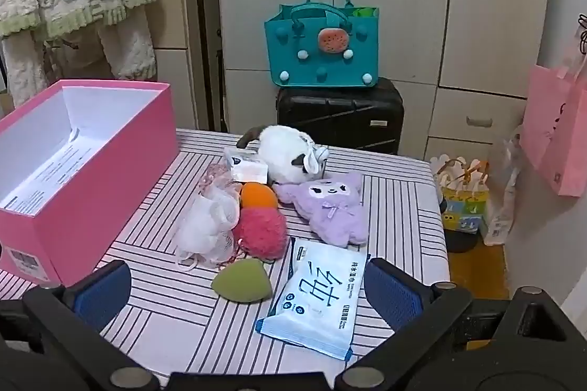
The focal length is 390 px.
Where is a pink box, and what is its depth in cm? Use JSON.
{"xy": [28, 189], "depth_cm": 50.1}
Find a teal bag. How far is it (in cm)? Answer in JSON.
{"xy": [318, 45], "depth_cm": 98.1}
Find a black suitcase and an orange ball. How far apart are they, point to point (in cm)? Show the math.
Black suitcase: at (352, 118), depth ≈ 102.4 cm
Orange ball: at (253, 194), depth ≈ 43.1 cm
Difference across the image ≈ 33.0 cm
Depth difference = 102.4 - 43.1 = 59.3 cm
Distance = sqrt(difference across the image^2 + depth difference^2) = sqrt(33.0^2 + 59.3^2) = 67.9 cm
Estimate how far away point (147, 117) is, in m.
0.46
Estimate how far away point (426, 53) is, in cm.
108.4
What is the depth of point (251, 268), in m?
0.35
